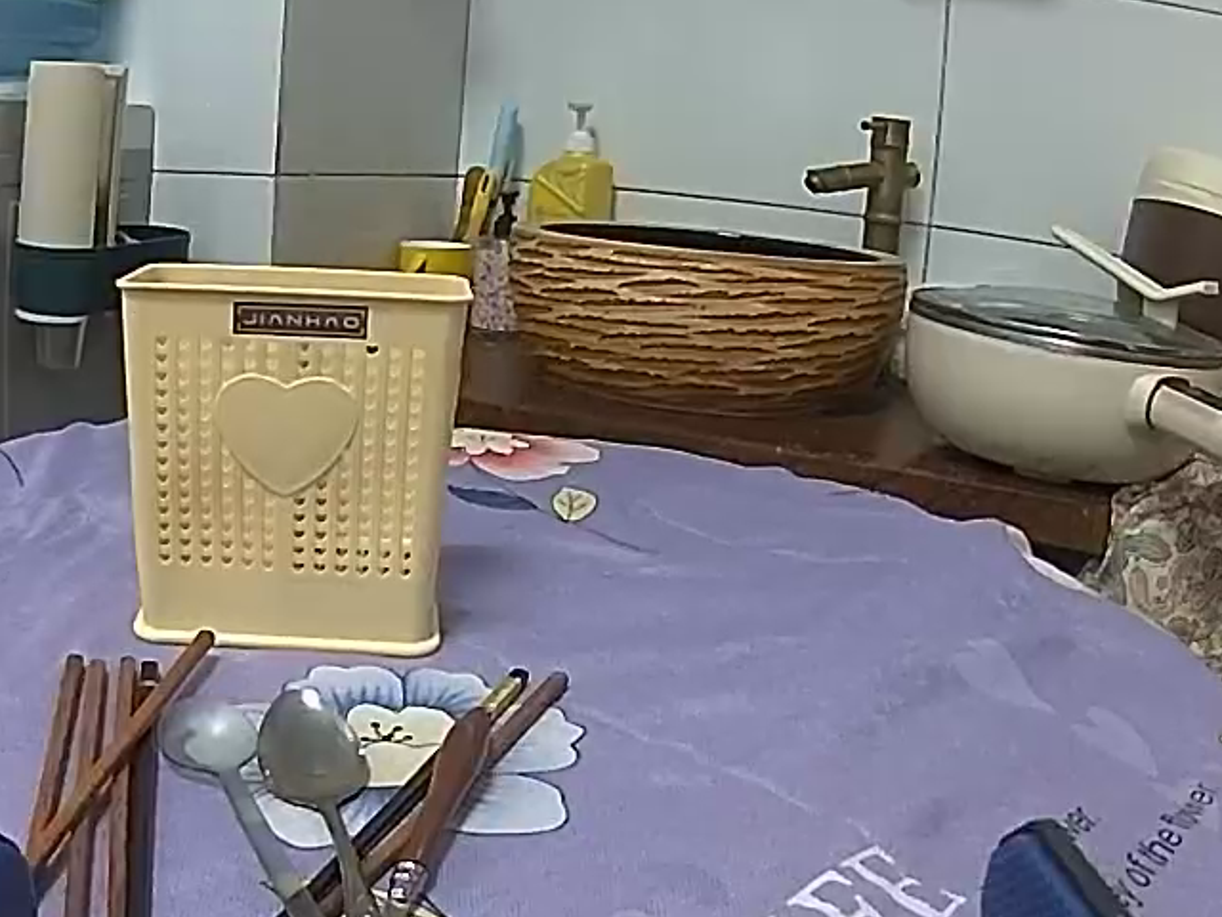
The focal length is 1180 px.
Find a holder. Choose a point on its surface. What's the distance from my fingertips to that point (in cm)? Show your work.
Where the fingertips would meet: pixel (509, 814), depth ≈ 12.9 cm
Holder: pixel (293, 451), depth ≈ 47.0 cm
Ahead = object depth - fingertip depth = 47.0 - 12.9 = 34.1 cm
Right of the fingertips ≈ -8.4 cm
Down from the fingertips ≈ -5.2 cm
Distance = sqrt(ahead^2 + right^2 + down^2) = sqrt(34.1^2 + (-8.4)^2 + (-5.2)^2) = 35.5 cm
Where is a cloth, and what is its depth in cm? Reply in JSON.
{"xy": [694, 633], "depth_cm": 53.2}
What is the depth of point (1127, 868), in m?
0.353
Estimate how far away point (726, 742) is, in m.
0.429
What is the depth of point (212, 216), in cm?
115.6
